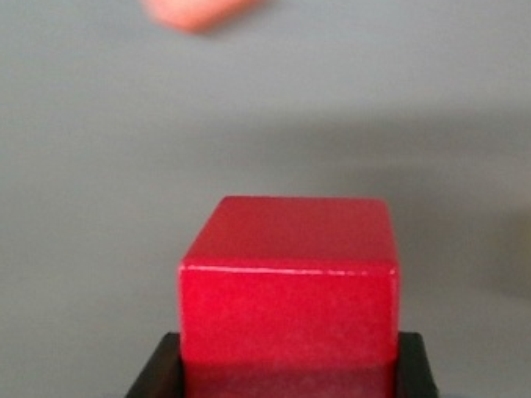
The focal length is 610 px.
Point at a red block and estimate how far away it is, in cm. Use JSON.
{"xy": [287, 281], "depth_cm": 13.7}
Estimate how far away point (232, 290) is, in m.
0.138
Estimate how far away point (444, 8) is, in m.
0.355
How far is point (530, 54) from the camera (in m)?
0.359
